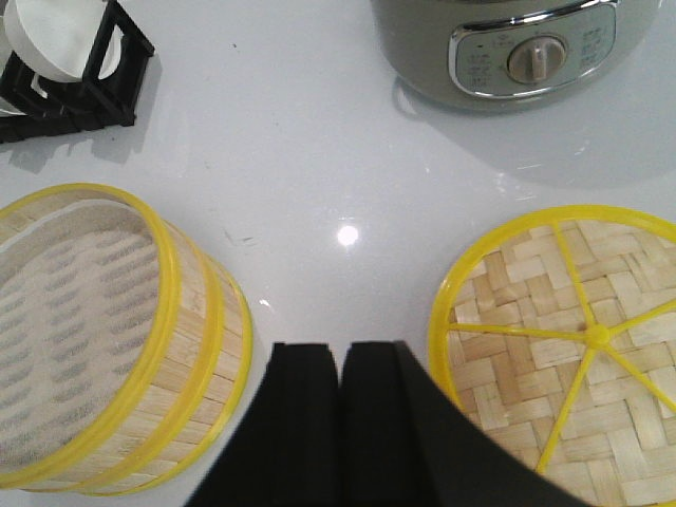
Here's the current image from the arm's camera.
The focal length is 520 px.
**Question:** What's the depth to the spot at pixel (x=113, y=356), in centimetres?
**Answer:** 37.4 cm

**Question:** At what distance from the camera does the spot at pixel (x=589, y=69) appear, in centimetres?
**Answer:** 40.5 cm

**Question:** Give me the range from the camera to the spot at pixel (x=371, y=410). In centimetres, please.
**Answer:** 9.5 cm

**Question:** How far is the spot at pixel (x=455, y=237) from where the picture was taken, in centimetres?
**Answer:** 44.0 cm

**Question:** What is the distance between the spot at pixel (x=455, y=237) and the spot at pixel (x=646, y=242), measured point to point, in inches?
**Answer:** 5.4 in

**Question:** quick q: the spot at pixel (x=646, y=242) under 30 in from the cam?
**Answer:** Yes

